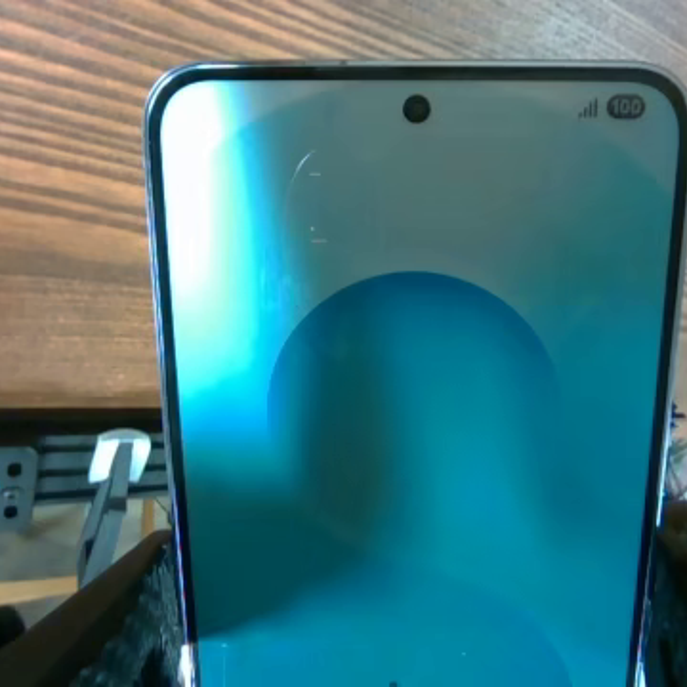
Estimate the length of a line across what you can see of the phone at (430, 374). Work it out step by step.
True size ≈ 7.1 cm
Edge pixels: (163, 374), (670, 374)
Apparent size = 670 − 163 = 507 px
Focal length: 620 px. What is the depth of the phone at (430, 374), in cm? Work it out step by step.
Distance = focal length × true size ÷ apparent size = 620 × 7.1 ÷ 507 = 8.7 cm
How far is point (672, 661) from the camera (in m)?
0.078
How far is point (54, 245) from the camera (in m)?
0.257
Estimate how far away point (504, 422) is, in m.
0.086
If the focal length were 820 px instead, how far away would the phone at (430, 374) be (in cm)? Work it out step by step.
Distance = focal length × true size ÷ apparent size = 820 × 7.1 ÷ 507 = 11.5 cm
